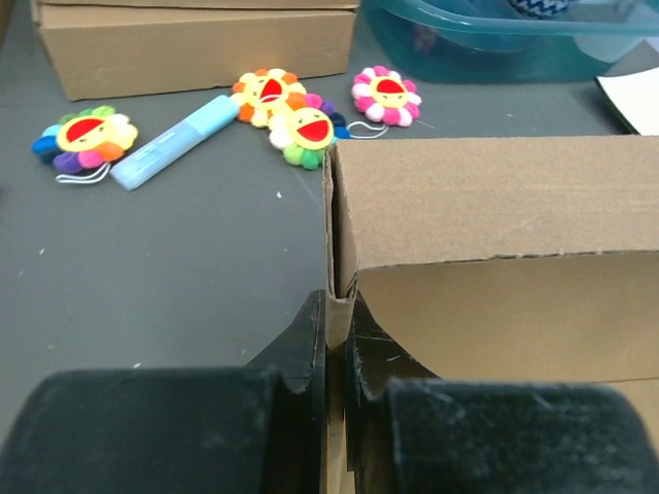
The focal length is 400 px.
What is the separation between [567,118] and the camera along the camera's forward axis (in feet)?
1.47

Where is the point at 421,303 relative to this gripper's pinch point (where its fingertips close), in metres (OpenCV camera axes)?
(0.039, 0.006, 0.036)

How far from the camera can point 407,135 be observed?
388mm

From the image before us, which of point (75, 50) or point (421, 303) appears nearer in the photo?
point (421, 303)

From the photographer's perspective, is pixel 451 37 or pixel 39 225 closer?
pixel 39 225

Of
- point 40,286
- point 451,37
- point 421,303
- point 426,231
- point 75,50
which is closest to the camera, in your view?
point 426,231

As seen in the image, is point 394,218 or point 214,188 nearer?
point 394,218

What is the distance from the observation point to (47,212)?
0.28 meters

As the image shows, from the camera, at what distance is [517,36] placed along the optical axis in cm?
39.0

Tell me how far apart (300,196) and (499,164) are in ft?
0.73

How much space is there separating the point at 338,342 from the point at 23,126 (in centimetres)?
35.1

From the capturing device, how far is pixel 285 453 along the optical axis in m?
0.05

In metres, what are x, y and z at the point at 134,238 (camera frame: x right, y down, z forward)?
(-0.142, -0.007, 0.284)

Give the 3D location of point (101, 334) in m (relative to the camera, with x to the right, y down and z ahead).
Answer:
(-0.145, 0.054, 0.247)

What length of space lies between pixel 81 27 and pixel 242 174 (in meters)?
0.16

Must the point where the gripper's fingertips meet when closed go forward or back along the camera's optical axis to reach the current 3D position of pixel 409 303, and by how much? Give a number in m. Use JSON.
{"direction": "forward", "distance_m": 0.035}

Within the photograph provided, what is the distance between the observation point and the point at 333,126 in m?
0.36

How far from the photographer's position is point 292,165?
343 mm

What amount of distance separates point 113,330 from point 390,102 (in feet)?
0.99

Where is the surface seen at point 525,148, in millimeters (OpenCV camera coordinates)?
(59, -30, 123)

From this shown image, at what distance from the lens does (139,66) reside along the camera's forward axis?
33.5 centimetres

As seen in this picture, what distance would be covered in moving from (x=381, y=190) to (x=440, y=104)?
354 mm

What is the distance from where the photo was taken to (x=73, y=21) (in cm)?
29.9

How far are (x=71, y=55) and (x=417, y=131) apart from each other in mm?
300

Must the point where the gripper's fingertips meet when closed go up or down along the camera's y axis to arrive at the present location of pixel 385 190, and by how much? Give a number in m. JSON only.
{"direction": "up", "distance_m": 0.035}

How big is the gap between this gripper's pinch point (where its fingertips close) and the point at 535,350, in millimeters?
127

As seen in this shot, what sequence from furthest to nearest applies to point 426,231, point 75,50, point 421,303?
point 75,50, point 421,303, point 426,231
